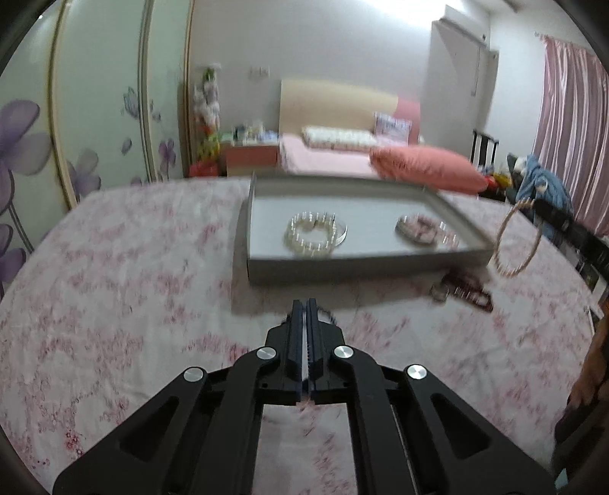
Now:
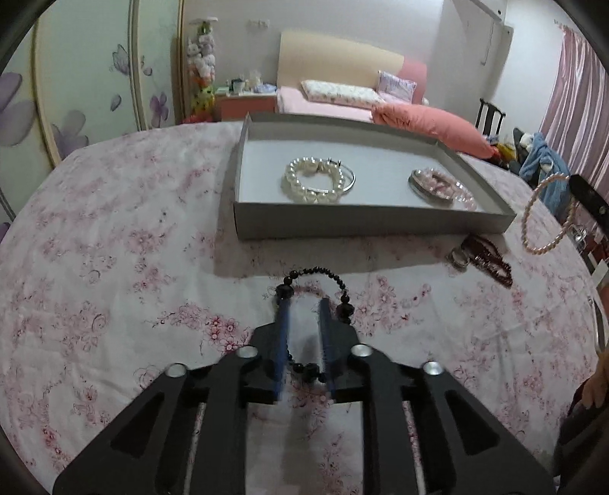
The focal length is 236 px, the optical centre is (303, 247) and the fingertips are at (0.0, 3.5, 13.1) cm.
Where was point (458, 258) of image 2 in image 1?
[438, 292]
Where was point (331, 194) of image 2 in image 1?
[325, 248]
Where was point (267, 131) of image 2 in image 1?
[270, 190]
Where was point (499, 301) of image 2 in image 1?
[479, 326]
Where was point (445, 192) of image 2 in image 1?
[428, 236]
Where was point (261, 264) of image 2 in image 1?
[269, 304]
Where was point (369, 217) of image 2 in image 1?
[355, 265]
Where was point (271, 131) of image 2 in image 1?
[274, 189]
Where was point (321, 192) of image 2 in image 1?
[317, 247]
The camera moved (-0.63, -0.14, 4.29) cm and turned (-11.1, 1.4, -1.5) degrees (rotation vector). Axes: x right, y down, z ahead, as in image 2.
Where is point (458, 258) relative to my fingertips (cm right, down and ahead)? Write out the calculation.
In image 1: (438, 292)
Lens distortion: too large to triangulate
Depth ≈ 18.6 cm
Right of the camera ≈ 14.5 cm
Down from the camera ≈ 1.1 cm
From the fingertips = (right, down, depth) − fingertips = (14.5, 1.1, 18.6) − (0.0, 3.5, 13.1) = (14.5, -2.4, 5.5) cm
Between the fingers? no
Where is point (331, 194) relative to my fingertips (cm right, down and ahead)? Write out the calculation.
In image 1: (325, 248)
Lens distortion: too large to triangulate
Depth ≈ 20.7 cm
Right of the camera ≈ 2.5 cm
Down from the camera ≈ -4.8 cm
From the fingertips = (right, down, depth) − fingertips = (2.5, -4.8, 20.7) − (0.0, 3.5, 13.1) = (2.5, -8.3, 7.6) cm
Between the fingers? no
